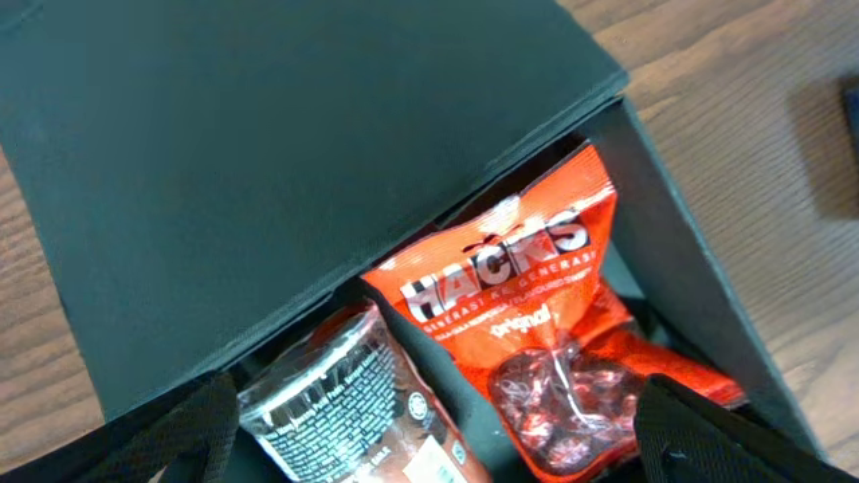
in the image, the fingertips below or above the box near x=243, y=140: Below.
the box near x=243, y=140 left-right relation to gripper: Left.
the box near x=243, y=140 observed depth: 152 mm.
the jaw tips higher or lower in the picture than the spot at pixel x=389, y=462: Higher.
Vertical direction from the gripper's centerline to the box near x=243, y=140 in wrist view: Up.
